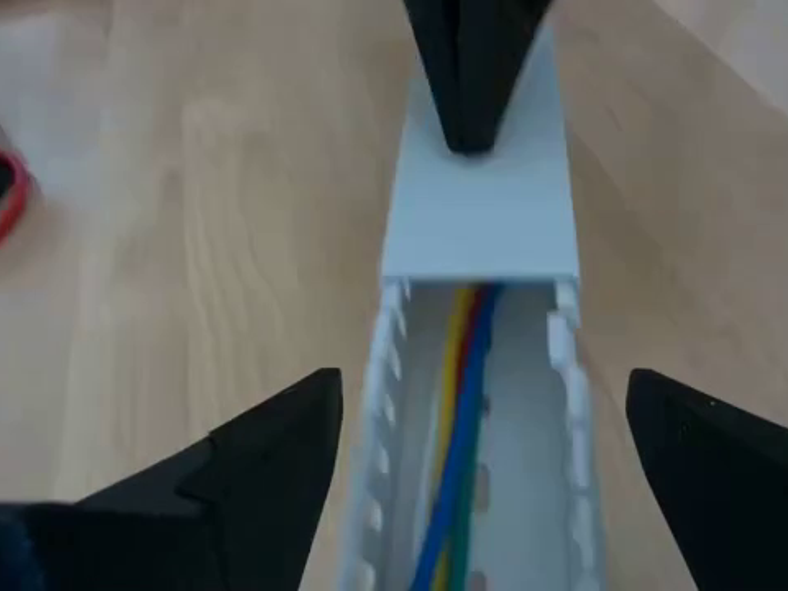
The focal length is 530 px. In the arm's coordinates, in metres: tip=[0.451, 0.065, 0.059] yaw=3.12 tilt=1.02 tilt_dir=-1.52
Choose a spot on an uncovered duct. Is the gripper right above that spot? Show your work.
Uncovered duct: pixel (483, 386)
Where the gripper would land: (506, 481)
Error right in the image ≈ -0.005 m
Error up in the image ≈ 0.029 m
Image right, in the arm's axes = (cos(yaw), sin(yaw)) = (cos(3.12), sin(3.12)) = (-1.000, 0.022)
Image up, in the arm's axes = (-sin(yaw), cos(yaw)) = (-0.022, -1.000)
Move = error right × image right + error up × image up = -0.005 × (-1.000, 0.022) + 0.029 × (-0.022, -1.000) = (0.004, -0.029) m
Target = tip + move = (0.451, 0.065) + (0.004, -0.029) = (0.455, 0.036) m
Distance to move = √(0.004² + (-0.029)²) = 0.029 m
Lined up (within 0.02 m)? 0.029 ≥ 0.02, so no
